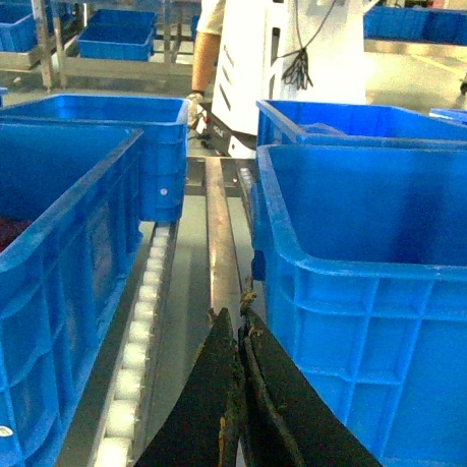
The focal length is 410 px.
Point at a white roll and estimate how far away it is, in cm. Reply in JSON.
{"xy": [121, 415], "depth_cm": 33.4}
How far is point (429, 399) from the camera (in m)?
0.253
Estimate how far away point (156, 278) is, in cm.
56.1
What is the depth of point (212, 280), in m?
0.504
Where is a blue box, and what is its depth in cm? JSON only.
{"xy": [429, 396], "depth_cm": 25.2}
